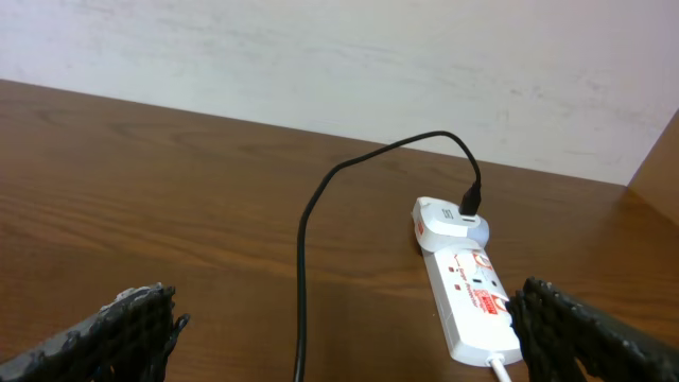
the socket at (x=472, y=302) depth from viewpoint: 29.3 centimetres.
the surface at (x=197, y=166) depth from viewpoint: 45.8 centimetres.
the charger at (x=302, y=266) depth from viewpoint: 32.7 centimetres.
